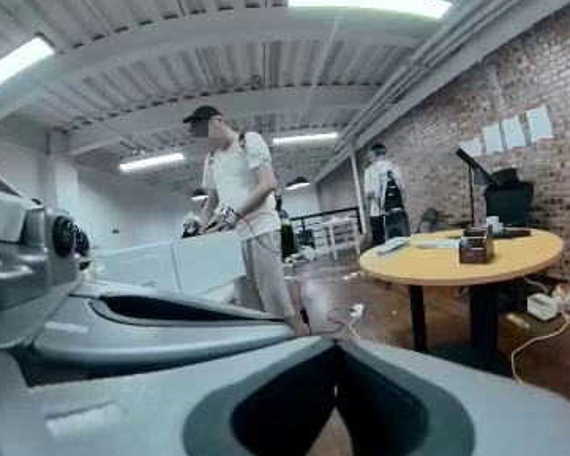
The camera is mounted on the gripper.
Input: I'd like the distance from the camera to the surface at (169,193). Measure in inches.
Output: I'd estimate 230.2 in.
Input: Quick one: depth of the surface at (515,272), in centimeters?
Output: Maybe 52.2 cm.
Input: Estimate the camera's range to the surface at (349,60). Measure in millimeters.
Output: Estimated at 2802 mm.
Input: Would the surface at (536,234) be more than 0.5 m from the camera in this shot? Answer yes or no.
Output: yes
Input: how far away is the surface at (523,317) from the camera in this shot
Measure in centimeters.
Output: Looks like 117.7 cm.
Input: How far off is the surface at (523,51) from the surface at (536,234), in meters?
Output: It comes to 1.936 m.
